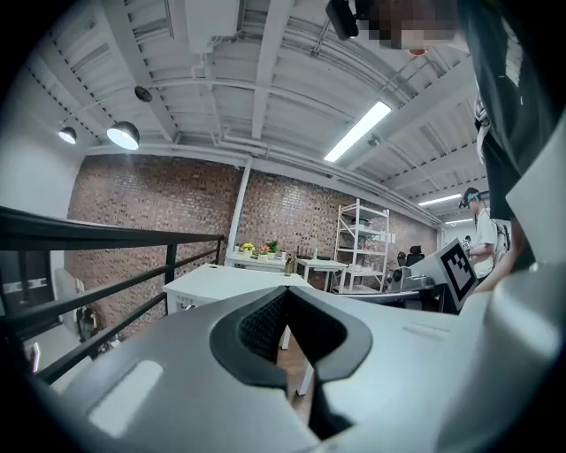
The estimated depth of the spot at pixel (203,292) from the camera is 0.5 meters.
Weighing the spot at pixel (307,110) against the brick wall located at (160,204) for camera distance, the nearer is the spot at pixel (307,110).
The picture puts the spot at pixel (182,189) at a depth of 2.1 meters.
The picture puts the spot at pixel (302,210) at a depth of 2.7 meters.
